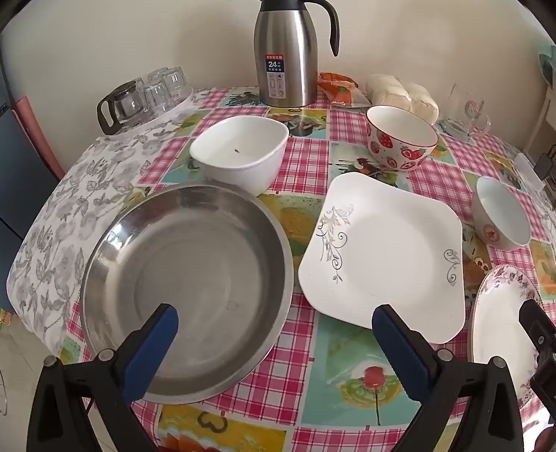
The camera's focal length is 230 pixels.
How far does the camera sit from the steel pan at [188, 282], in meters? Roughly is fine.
about 0.22 m
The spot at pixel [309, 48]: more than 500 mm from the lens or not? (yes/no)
no
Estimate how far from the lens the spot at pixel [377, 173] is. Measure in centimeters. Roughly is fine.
about 30 cm
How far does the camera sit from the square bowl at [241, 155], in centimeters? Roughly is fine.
about 32 cm
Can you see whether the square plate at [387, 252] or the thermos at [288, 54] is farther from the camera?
the thermos
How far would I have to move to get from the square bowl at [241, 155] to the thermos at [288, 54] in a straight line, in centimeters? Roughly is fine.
about 22 cm
